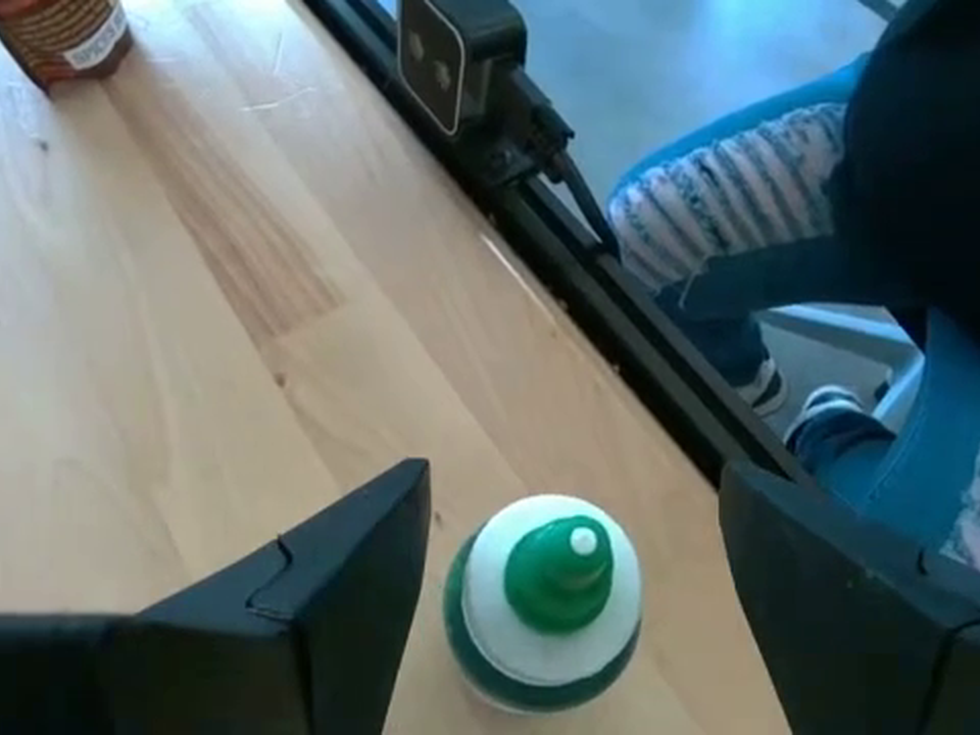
Q1. If I tell someone standing where the camera is to look right of the green-tipped white cap at x=548, y=593 to find the brown jar, is that correct advice?
A1. no

Q2. If a gradient fades the image to black at its bottom edge, which of the green-tipped white cap at x=548, y=593 or the brown jar would be dimmed more?
A2. the green-tipped white cap

Q3. Putting the brown jar into the spot the green-tipped white cap at x=548, y=593 currently occupies means moving it which way in the image, right or left?
A3. right

Q4. First claim: the green-tipped white cap at x=548, y=593 is not nearer the camera than the brown jar. Second claim: the brown jar is not nearer the camera than the green-tipped white cap at x=548, y=593. Which is mistaken, the second claim or the first claim?
A4. the first claim

